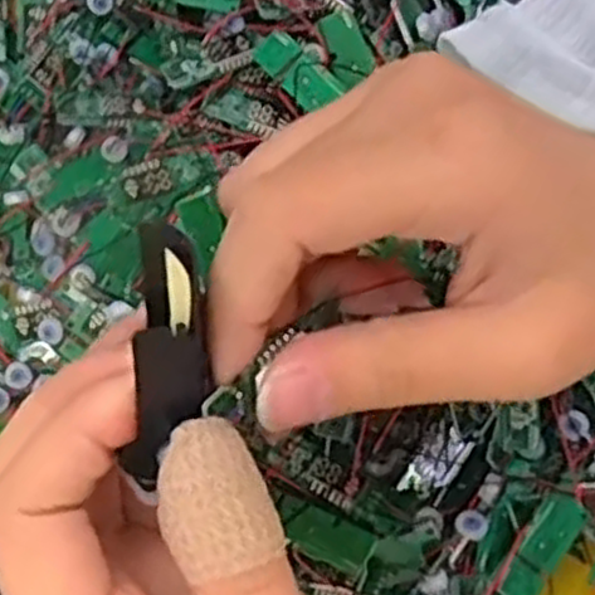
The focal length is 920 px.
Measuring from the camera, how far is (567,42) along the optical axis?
0.245m

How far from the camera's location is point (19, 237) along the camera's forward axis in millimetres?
293

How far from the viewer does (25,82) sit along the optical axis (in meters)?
0.290

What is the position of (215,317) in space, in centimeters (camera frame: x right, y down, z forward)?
(-1.5, 0.4, 16.6)

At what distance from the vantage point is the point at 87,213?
284mm

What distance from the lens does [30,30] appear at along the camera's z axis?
0.974 ft

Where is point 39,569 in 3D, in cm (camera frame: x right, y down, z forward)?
(-4.3, 4.5, 15.4)

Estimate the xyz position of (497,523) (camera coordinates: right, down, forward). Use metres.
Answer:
(0.057, 0.065, 0.275)

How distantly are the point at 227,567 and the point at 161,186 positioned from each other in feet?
0.491

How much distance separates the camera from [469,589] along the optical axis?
0.850 feet

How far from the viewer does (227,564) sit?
15.8 centimetres

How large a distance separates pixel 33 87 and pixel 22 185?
3.4 cm

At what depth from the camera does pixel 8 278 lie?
0.291 metres

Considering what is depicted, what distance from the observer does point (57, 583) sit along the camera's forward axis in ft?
0.502
